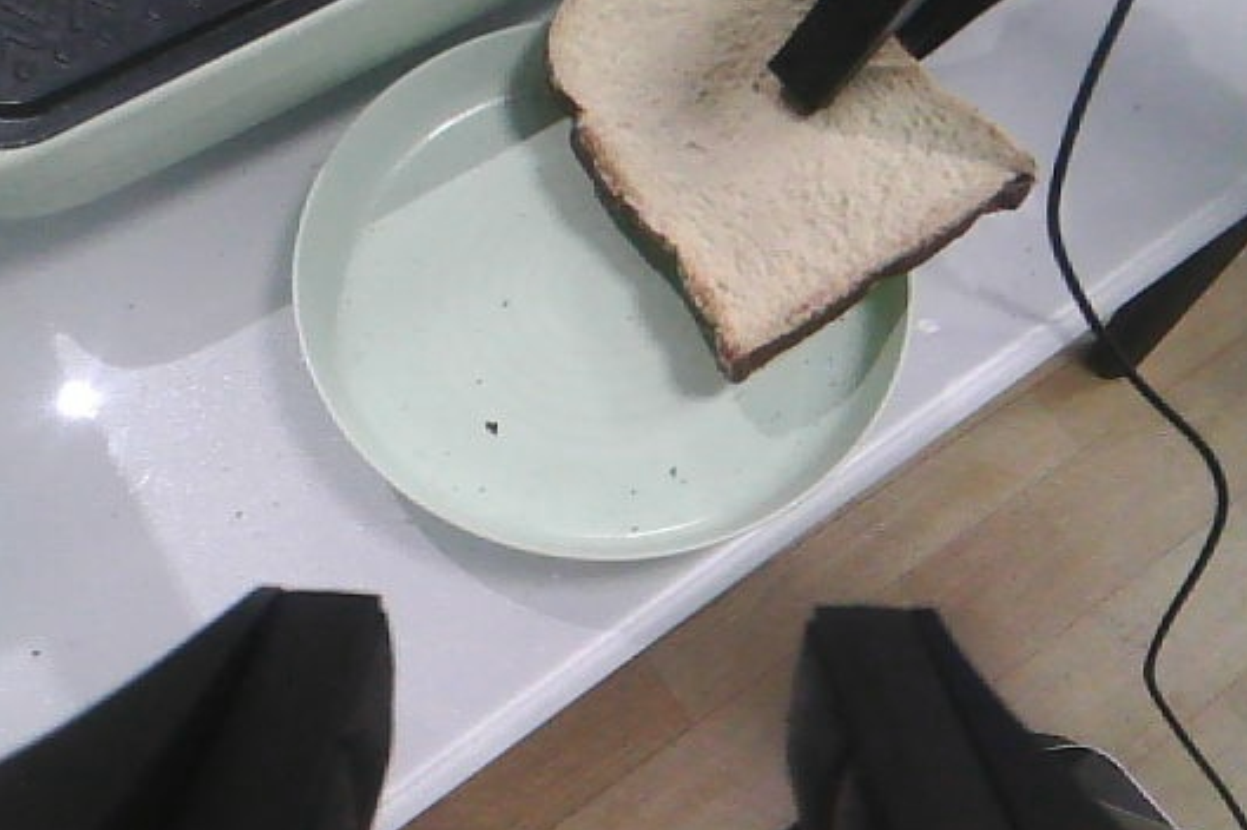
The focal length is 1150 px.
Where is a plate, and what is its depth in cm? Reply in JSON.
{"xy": [498, 352], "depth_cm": 35.3}
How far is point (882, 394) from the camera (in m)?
0.33
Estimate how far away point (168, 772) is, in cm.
8.2
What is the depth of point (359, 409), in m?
0.34
